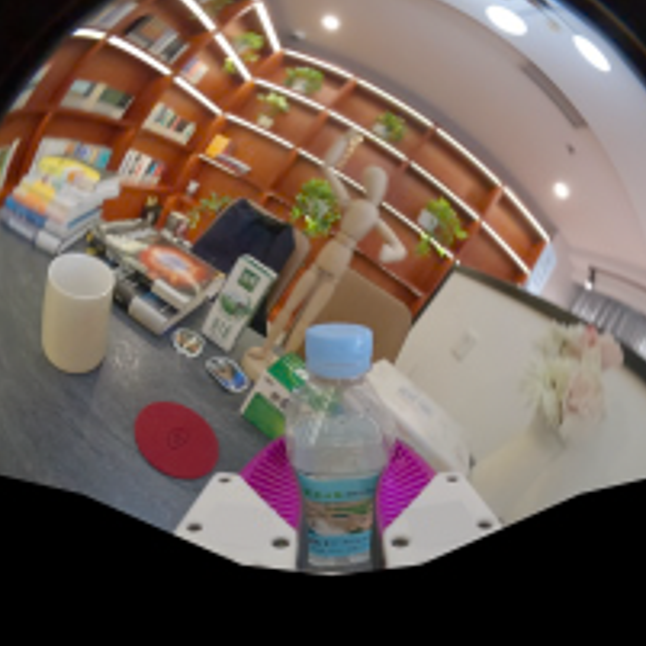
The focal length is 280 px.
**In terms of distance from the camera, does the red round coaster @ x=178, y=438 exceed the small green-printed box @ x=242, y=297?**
No.

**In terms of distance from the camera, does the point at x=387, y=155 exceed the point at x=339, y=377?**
Yes.

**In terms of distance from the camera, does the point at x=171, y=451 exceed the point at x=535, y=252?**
No.

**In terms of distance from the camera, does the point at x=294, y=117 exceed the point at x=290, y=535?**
Yes.

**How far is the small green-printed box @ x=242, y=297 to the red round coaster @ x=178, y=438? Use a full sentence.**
The small green-printed box @ x=242, y=297 and the red round coaster @ x=178, y=438 are 8.0 inches apart.

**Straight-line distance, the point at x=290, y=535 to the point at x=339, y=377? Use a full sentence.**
The real-world distance between the point at x=290, y=535 and the point at x=339, y=377 is approximately 2.3 inches.

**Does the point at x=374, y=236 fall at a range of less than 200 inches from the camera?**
Yes.

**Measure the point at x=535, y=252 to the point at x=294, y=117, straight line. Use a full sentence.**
The estimated distance from the point at x=294, y=117 to the point at x=535, y=252 is 101.2 inches.

